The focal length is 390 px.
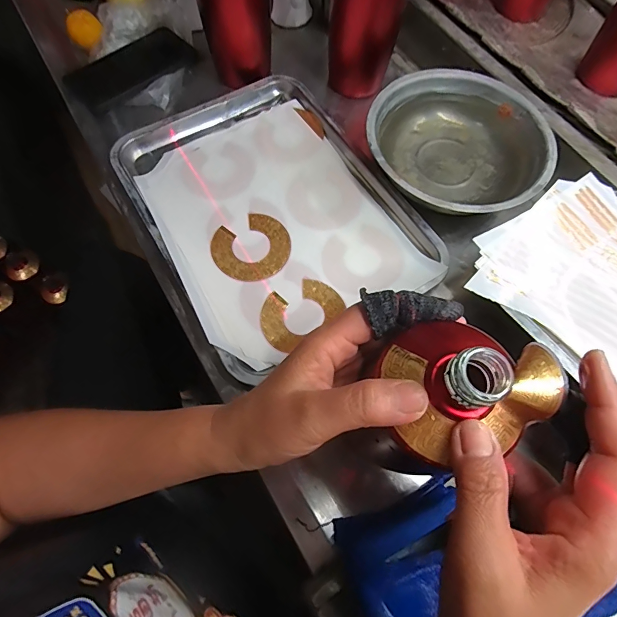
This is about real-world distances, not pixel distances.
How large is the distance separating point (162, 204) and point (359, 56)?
29.7cm

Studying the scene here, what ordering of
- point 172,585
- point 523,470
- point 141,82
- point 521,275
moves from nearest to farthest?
1. point 523,470
2. point 172,585
3. point 521,275
4. point 141,82

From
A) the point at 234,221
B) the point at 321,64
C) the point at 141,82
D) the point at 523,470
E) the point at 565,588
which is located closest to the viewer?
the point at 565,588

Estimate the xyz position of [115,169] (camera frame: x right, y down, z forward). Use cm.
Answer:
(-21.7, -15.6, 43.7)

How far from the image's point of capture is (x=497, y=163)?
1.517 ft

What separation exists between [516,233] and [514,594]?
11.80 inches

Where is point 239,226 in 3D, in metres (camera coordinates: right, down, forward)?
(-0.077, -0.091, 0.434)

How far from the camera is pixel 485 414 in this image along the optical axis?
188 mm

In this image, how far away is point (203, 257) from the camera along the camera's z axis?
16.04 inches

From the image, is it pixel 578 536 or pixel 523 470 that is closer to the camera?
pixel 578 536

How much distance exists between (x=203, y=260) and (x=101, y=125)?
246 millimetres

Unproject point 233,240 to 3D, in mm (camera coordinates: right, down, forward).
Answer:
(-81, -74, 427)

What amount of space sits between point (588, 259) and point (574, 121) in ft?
0.684

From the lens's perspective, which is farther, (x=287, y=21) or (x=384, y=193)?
(x=287, y=21)

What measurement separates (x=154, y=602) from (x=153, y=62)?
0.595 metres

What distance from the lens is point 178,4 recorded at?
0.553m

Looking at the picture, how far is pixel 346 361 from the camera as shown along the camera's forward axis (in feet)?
0.760

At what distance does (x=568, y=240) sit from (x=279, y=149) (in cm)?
32.6

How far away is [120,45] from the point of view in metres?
0.535

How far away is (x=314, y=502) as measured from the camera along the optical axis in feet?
1.075

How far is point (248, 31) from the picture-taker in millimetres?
473

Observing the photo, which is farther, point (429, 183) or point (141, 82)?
point (141, 82)

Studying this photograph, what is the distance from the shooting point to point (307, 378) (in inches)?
8.46
